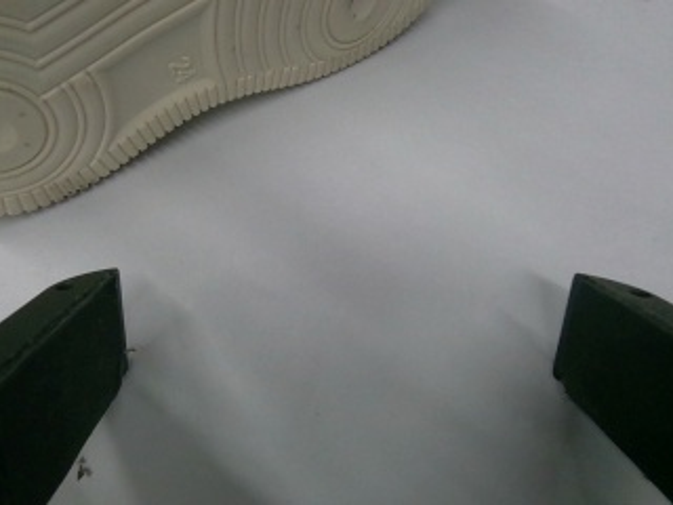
depth diff the spot at (404, 129) - the spot at (396, 335) (cm): 2.9
range the spot at (62, 400) to the spot at (533, 453) (cm): 9.7
nearer to lens (the spot at (62, 400) / the spot at (196, 400)): spot at (62, 400)
the spot at (36, 314) z-depth (cm): 6.5
